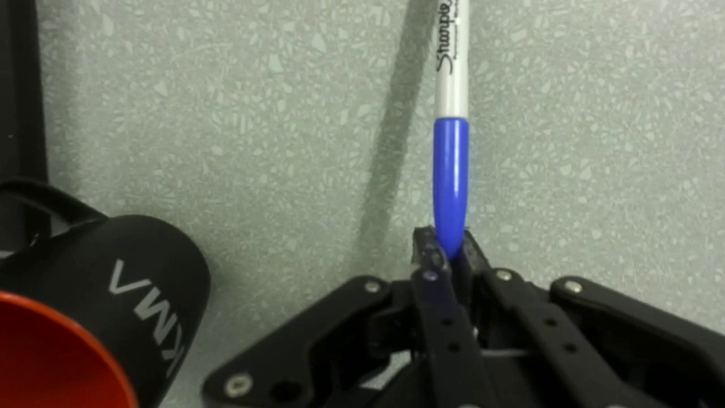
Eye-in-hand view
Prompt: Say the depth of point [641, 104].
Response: approximately 18.0 centimeters

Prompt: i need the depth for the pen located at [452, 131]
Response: approximately 15.1 centimeters

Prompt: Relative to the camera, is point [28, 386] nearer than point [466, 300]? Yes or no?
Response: no

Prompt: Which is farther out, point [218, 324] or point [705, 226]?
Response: point [218, 324]

